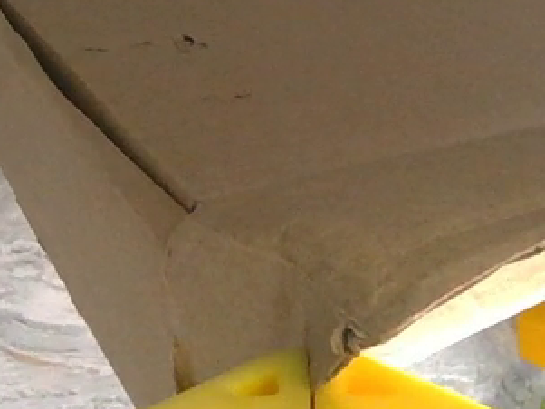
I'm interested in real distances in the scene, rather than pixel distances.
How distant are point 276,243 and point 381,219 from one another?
17 millimetres

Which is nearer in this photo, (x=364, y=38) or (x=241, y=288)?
(x=241, y=288)

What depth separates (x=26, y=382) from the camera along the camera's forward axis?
0.28 meters

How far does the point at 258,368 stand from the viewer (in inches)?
3.38

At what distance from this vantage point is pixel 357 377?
84 mm

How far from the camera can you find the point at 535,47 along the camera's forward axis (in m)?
0.19

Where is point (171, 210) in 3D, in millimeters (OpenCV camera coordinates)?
(-17, 1, 118)

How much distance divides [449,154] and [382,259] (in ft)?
0.14

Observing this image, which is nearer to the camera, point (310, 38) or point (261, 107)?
point (261, 107)

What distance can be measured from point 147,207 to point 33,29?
8.5cm

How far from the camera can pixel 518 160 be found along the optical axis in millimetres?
126

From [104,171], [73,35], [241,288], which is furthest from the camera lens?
[73,35]

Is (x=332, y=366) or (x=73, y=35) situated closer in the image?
(x=332, y=366)

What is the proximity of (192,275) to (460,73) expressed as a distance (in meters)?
0.09

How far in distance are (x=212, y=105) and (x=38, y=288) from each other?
158 mm

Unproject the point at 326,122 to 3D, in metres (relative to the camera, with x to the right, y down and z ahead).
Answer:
(0.011, -0.016, 0.139)

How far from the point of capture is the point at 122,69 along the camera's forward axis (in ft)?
0.52

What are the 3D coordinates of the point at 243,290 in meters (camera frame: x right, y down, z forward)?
(-0.004, 0.012, 0.102)

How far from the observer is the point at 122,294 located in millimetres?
143

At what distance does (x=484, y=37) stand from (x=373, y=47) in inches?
1.51

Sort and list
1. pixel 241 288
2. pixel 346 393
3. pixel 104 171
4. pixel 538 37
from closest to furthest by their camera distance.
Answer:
pixel 346 393 < pixel 241 288 < pixel 104 171 < pixel 538 37

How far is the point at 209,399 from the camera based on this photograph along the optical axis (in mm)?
79

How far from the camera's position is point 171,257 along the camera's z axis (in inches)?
4.55
